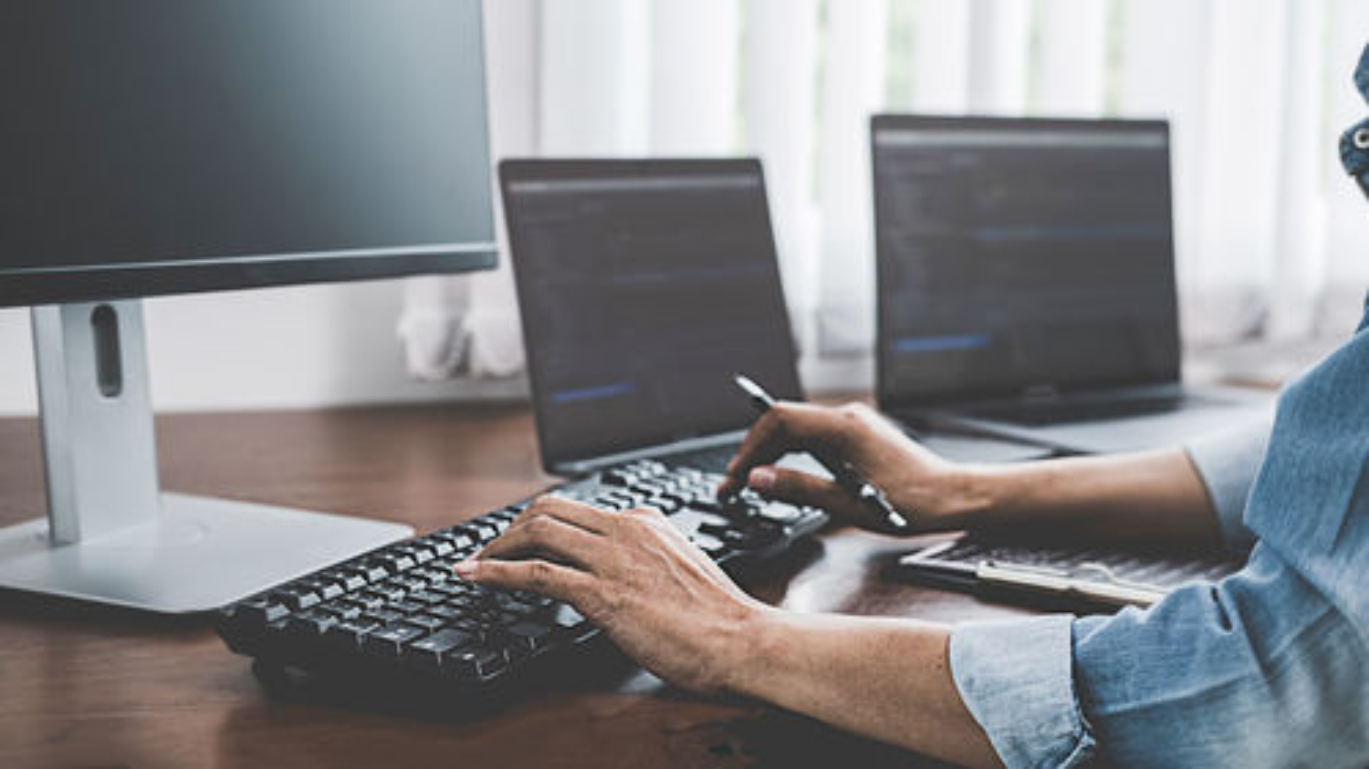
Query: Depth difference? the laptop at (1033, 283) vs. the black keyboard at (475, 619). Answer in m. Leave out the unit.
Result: 0.73
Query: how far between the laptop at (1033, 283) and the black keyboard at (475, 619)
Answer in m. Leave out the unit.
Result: 0.87
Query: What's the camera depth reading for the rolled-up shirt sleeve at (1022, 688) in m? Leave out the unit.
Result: 0.95
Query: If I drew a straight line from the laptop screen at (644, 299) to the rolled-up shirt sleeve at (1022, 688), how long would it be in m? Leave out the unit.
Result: 0.64
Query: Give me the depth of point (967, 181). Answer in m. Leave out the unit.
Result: 1.72
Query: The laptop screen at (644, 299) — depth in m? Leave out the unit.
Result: 1.52
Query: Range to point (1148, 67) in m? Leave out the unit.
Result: 2.02
